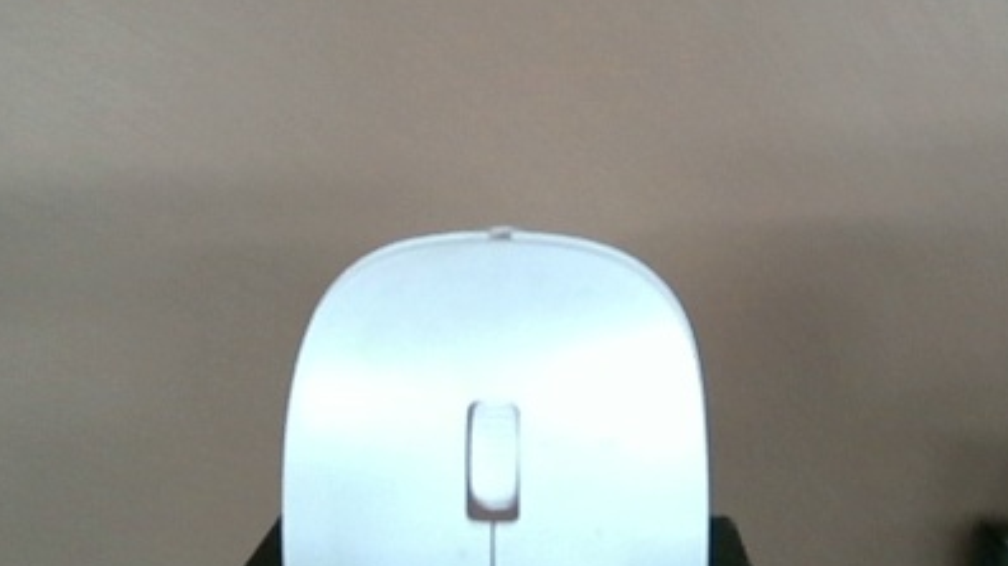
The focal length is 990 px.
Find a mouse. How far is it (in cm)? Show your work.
Location: (498, 483)
Opposite edges: (283, 526), (707, 526)
Size in pixels = 707 - 283 = 424 px
Physical size ≈ 5.4 cm
Depth = focal length × physical size / size in pixels = 990 × 5.4 / 424 = 12.6 cm
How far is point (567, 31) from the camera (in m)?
0.217
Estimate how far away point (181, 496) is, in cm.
23.0
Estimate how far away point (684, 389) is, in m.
0.125
